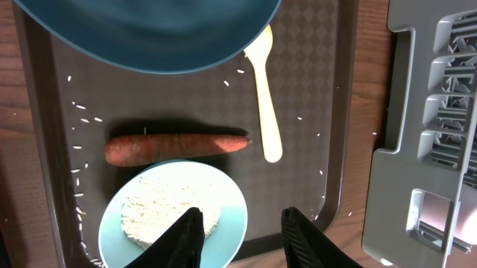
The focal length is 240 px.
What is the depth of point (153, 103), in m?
0.217
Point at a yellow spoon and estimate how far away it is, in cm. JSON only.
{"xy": [257, 50], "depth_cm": 23.7}
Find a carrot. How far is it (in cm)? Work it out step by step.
Location: (135, 150)
Endpoints: (105, 152), (251, 140)
Apparent size = √((251 − 105)² + (152 − 140)²) = 146 px
Actual size ≈ 13.0 cm
Depth = focal length × actual size / apparent size = 240 × 13.0 / 146 = 21.4 cm
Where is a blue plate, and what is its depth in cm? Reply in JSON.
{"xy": [162, 36], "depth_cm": 20.2}
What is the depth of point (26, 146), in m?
0.191
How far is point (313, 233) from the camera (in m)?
0.070
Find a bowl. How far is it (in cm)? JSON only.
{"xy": [120, 250], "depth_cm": 20.4}
